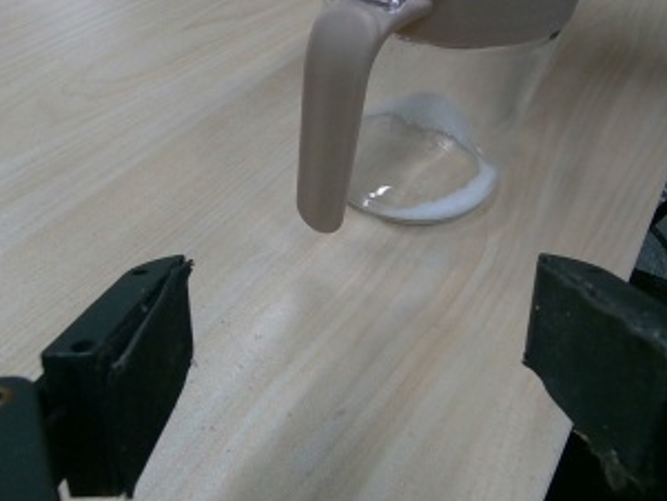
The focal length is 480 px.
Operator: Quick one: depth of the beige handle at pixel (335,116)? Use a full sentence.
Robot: The range from the camera to the beige handle at pixel (335,116) is 5.1 inches.
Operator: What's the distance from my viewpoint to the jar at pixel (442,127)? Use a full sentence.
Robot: The distance from the camera to the jar at pixel (442,127) is 6.7 inches.
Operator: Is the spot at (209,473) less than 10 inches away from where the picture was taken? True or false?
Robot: true
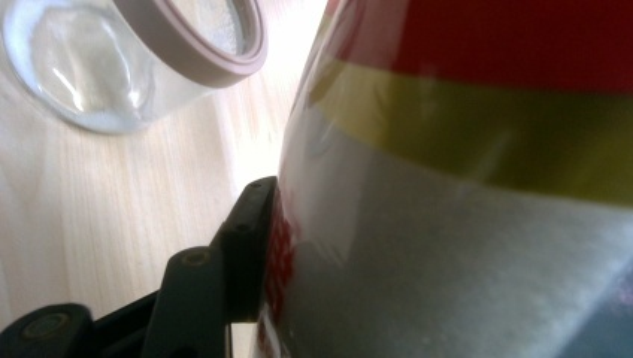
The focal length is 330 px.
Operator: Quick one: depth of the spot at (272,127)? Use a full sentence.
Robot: The range from the camera to the spot at (272,127) is 13.1 inches.
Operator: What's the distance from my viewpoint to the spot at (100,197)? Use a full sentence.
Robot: The distance from the camera to the spot at (100,197) is 6.7 inches.
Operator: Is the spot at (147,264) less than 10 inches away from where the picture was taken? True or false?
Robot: true
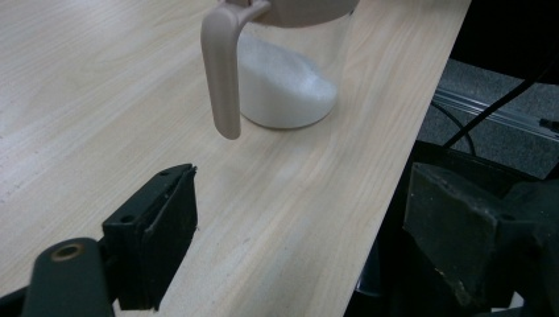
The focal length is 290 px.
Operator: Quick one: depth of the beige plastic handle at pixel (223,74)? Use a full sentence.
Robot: The range from the camera to the beige plastic handle at pixel (223,74) is 5.4 inches.
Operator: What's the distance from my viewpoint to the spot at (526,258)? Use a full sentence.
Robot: The distance from the camera to the spot at (526,258) is 2.5 inches.
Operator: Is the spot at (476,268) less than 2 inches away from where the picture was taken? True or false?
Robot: false
